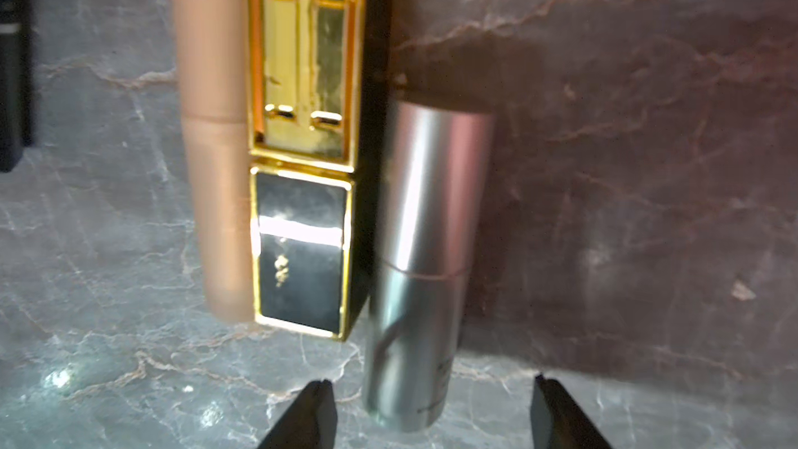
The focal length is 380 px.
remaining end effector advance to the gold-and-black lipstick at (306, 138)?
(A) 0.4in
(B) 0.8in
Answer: A
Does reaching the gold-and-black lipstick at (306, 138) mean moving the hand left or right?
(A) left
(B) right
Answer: A
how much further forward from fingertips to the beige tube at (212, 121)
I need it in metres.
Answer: 0.016m.
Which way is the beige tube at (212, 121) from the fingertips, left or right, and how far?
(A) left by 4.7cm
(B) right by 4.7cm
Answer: A
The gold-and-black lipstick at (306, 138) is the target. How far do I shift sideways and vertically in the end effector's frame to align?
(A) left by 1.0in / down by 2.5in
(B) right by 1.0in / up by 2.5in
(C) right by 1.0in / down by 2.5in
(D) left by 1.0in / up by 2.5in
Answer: D
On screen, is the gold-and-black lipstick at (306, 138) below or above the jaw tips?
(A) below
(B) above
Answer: B
